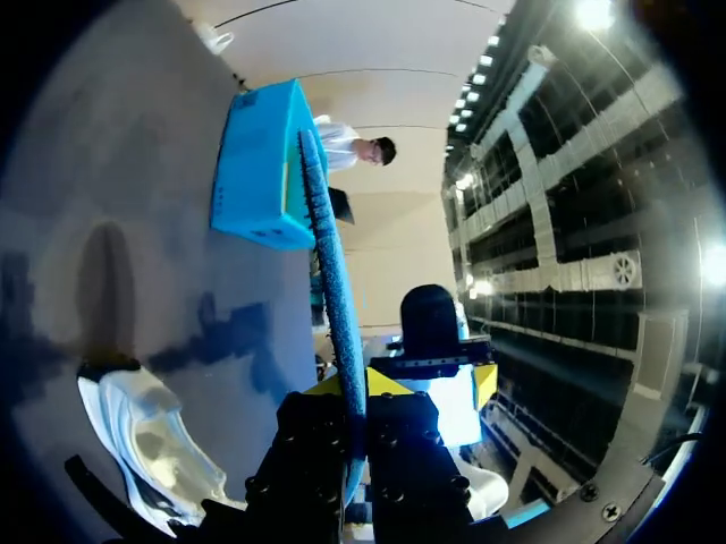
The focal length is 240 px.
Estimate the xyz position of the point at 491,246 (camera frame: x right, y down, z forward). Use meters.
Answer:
(3.262, -0.777, 5.322)

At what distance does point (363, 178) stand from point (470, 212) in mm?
4697

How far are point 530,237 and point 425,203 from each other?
9.773 ft

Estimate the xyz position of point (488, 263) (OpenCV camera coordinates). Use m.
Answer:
(3.236, -0.359, 5.485)

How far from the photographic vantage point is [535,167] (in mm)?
3222

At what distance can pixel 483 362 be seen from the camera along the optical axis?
21.0cm

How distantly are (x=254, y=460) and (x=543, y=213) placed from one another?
485.8 cm

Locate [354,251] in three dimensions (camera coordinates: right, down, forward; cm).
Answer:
(-6.7, -27.9, 250.6)

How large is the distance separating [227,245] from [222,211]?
8.2 cm

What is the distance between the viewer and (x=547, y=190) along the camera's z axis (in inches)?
121.88

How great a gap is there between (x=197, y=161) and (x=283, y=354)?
0.553 meters

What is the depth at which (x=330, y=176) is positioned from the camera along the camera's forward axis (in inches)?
97.90

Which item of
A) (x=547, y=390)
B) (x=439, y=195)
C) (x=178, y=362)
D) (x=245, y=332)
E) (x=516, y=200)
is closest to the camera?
(x=178, y=362)

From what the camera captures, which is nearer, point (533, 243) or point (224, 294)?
point (224, 294)

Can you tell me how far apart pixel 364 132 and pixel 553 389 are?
17.080ft

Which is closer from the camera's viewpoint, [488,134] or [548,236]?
[548,236]

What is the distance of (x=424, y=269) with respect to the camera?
2.416 m

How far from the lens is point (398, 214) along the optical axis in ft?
8.450

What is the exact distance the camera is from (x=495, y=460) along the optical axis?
4326 mm

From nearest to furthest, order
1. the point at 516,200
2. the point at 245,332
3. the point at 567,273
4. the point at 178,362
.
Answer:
the point at 178,362
the point at 245,332
the point at 567,273
the point at 516,200

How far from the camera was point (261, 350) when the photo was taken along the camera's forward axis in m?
0.522

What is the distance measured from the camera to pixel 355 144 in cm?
159.2

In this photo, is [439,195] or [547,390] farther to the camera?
[547,390]
